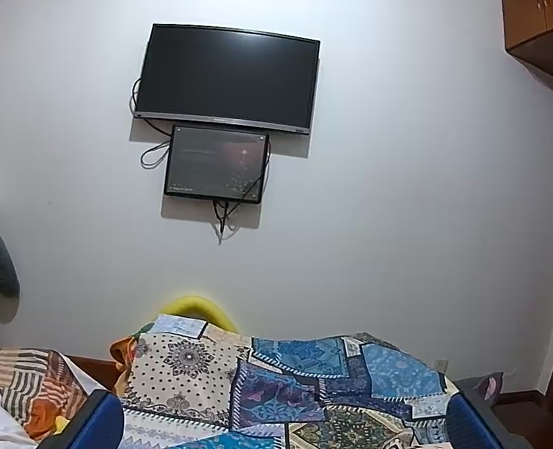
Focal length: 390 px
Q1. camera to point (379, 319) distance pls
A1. ~1.74 m

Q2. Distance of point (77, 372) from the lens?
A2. ~0.95 m

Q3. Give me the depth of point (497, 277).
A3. ~1.81 m

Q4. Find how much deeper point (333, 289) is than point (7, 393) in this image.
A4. ~0.91 m

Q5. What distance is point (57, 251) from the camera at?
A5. ~1.53 m

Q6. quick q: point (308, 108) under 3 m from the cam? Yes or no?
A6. yes

